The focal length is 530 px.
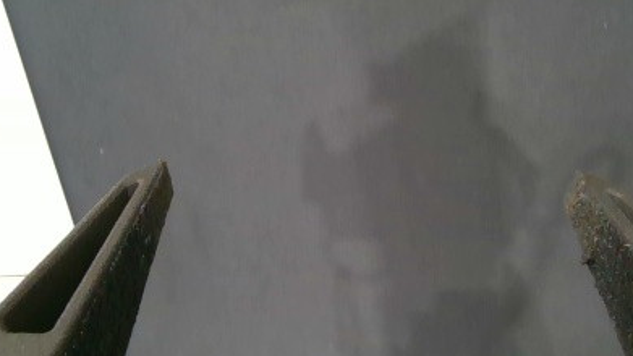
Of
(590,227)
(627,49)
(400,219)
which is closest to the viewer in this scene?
(590,227)

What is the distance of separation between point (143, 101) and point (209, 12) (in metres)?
0.069

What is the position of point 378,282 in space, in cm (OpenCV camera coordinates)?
(3.9, 6.5, 32.6)

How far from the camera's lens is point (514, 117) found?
0.285 m

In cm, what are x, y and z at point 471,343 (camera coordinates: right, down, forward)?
(9.8, 10.4, 32.4)

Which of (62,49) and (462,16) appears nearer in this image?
(462,16)

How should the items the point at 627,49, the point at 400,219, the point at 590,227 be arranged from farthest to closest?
1. the point at 400,219
2. the point at 627,49
3. the point at 590,227

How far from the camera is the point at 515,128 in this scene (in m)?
0.286

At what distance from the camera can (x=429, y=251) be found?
12.36 inches

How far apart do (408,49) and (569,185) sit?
0.116 meters

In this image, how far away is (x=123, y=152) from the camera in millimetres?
336

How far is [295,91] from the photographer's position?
0.305 meters

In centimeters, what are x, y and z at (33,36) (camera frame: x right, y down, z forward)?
(-17.4, -8.7, 32.8)

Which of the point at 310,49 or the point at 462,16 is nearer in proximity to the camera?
the point at 462,16

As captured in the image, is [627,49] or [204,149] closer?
[627,49]

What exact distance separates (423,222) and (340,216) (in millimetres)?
50

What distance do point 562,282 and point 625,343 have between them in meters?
0.222

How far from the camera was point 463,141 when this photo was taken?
29.4cm

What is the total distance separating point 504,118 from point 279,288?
173 mm

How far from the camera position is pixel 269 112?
0.311m

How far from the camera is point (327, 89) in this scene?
301 millimetres

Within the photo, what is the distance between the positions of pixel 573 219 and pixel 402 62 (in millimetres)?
180

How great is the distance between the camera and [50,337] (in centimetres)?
7.4
